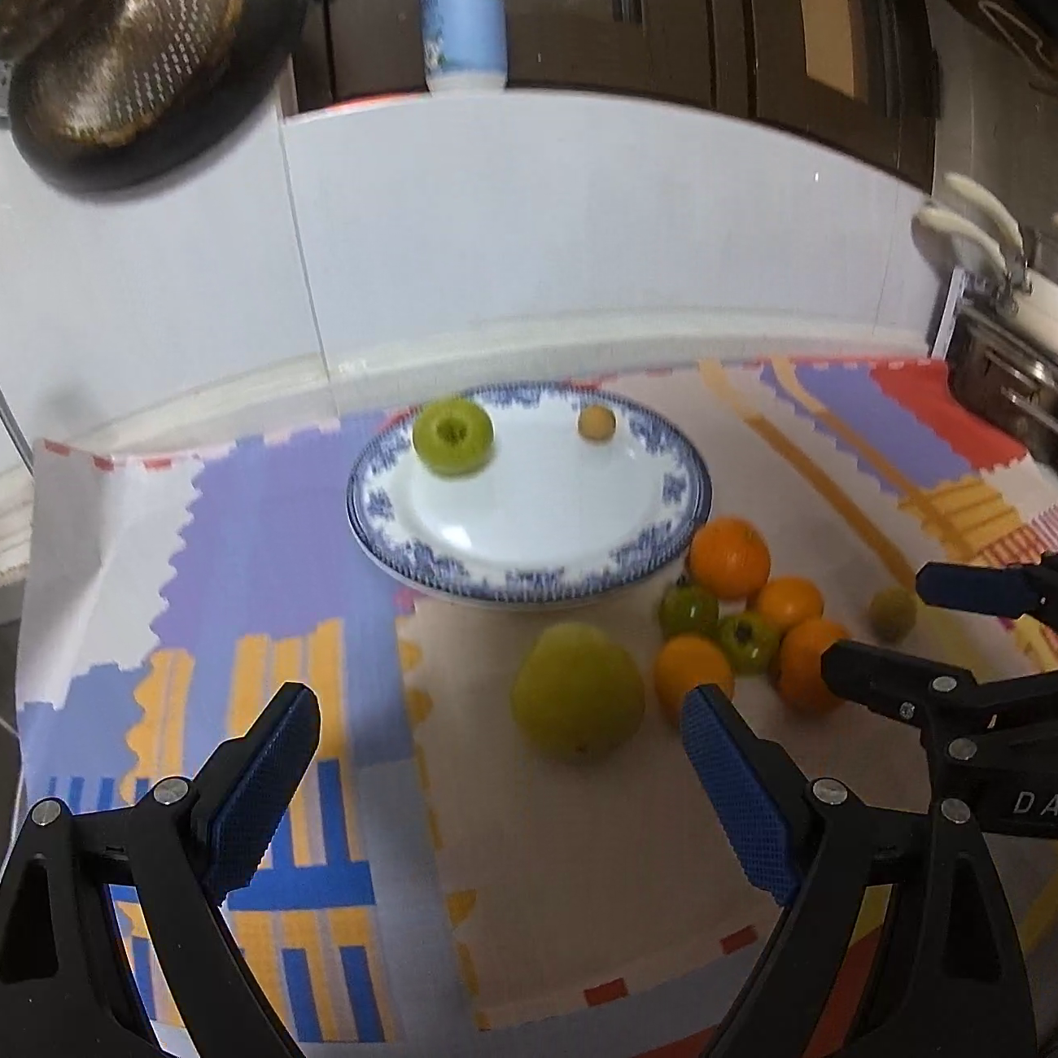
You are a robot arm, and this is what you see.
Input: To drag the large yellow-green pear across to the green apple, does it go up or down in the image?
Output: Up.
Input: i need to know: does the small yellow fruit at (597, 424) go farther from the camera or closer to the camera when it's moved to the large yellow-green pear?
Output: Closer.
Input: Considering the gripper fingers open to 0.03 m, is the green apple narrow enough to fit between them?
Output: No.
